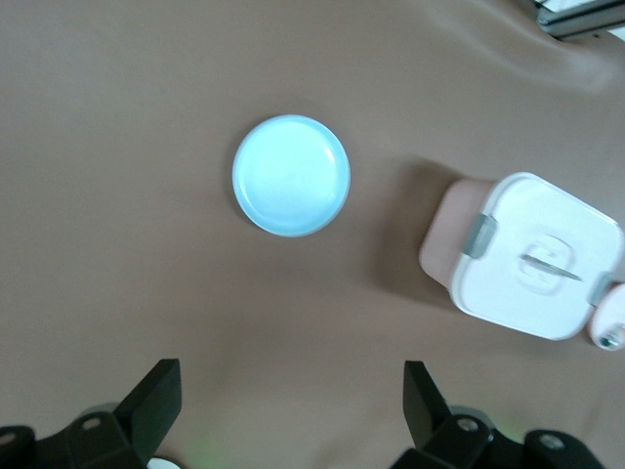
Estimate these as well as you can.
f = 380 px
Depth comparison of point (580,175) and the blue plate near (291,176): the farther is point (580,175).
